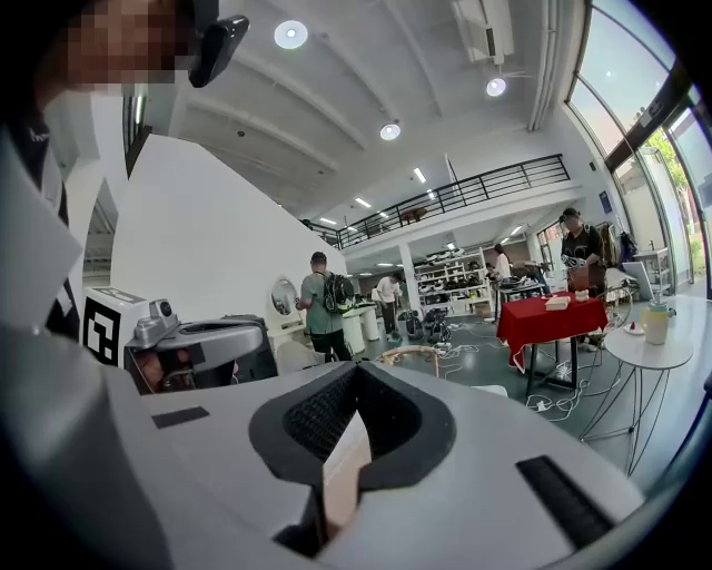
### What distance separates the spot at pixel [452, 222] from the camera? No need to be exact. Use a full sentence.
Judging by eye, the spot at pixel [452, 222] is 13ft from the camera.

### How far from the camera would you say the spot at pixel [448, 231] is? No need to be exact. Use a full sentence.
Relative to the camera, the spot at pixel [448, 231] sits at a depth of 13ft.

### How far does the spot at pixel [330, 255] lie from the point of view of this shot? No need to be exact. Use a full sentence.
The range from the camera to the spot at pixel [330, 255] is 12ft.

